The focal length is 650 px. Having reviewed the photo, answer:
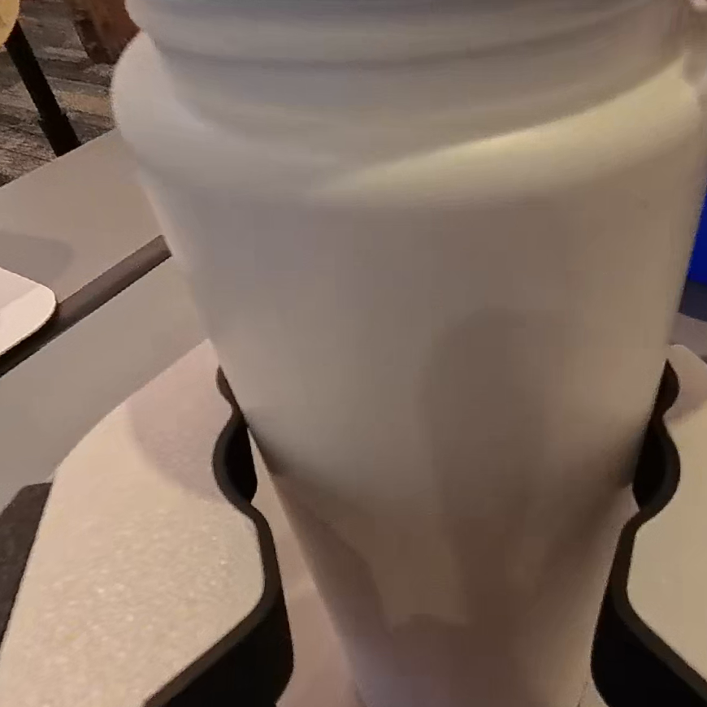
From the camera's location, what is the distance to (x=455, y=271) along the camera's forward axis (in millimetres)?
61

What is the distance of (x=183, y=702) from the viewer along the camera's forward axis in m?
0.065

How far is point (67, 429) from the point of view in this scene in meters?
0.309

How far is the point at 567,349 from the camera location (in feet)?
0.229

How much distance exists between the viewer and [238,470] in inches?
4.10

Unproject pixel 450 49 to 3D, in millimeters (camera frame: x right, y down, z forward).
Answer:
(8, -24, 52)

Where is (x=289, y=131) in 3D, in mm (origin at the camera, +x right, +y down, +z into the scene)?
(-5, -19, 59)

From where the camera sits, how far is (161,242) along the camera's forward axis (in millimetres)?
416

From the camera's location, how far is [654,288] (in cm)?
7.1

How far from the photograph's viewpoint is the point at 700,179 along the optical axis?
0.067 metres
